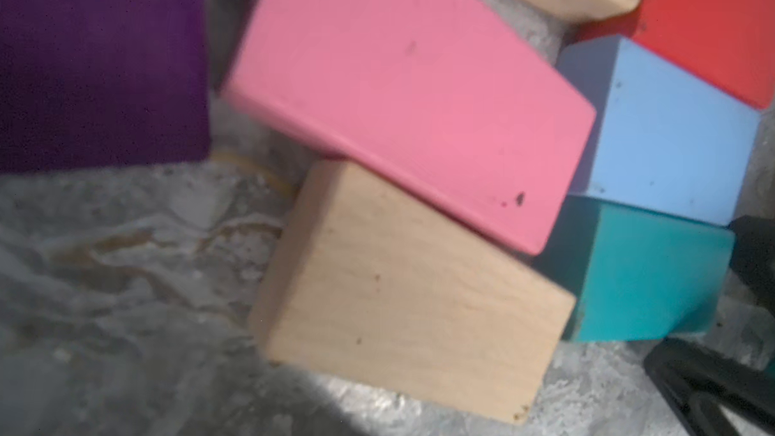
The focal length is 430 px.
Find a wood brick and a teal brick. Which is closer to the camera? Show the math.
Wood brick: at (410, 294), depth: about 7.1 cm
Teal brick: at (643, 275), depth: about 10.1 cm
Compare the depths: 7.1 < 10.1
Answer: wood brick
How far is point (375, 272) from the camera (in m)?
0.067
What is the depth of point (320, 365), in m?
0.066
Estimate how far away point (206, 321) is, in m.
0.070
